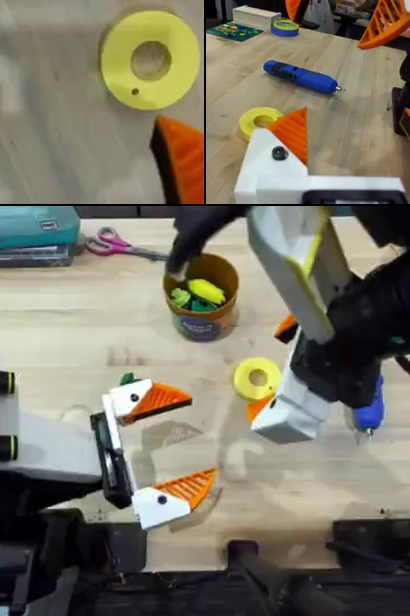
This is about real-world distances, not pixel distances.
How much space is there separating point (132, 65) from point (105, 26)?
0.043 m

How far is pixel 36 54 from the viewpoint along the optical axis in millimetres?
392

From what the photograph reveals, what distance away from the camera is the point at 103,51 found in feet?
1.271

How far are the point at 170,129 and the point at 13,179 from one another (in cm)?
28.1

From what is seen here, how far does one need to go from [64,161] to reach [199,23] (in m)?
0.179

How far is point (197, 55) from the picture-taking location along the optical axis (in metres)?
0.401

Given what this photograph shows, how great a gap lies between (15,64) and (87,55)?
0.218 ft

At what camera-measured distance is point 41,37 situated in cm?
39.0

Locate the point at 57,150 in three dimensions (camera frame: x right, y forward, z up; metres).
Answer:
(-0.043, 0.412, -0.047)

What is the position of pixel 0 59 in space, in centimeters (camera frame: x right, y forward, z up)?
(-9.2, 38.7, 3.9)

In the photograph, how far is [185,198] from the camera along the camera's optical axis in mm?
130

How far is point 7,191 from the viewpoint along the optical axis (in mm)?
412

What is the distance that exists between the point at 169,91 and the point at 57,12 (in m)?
0.124

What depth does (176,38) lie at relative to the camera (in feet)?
1.295

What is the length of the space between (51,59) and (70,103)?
4.5 centimetres

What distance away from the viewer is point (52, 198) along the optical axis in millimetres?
421

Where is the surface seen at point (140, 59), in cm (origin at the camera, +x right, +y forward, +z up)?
(3.5, 40.7, 3.9)

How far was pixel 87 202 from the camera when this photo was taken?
0.428m
